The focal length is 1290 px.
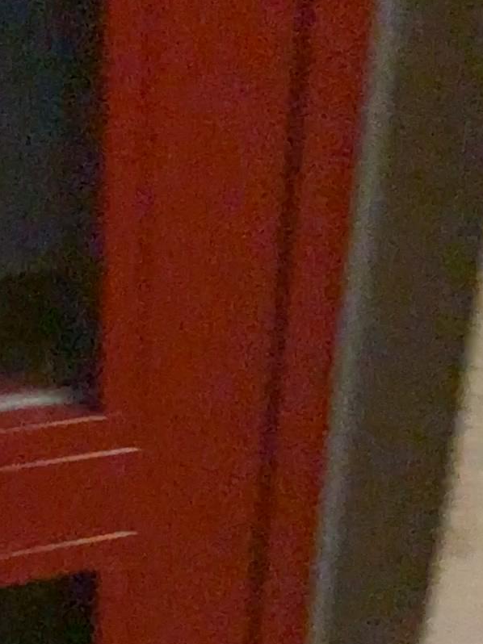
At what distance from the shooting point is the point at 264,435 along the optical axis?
678mm

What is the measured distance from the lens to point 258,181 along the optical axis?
2.02 feet

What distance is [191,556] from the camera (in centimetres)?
69

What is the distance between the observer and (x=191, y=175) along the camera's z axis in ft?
1.96

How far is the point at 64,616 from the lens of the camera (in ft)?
7.04

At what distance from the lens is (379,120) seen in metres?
0.63

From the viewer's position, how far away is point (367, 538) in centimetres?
71

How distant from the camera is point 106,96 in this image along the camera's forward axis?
60 cm
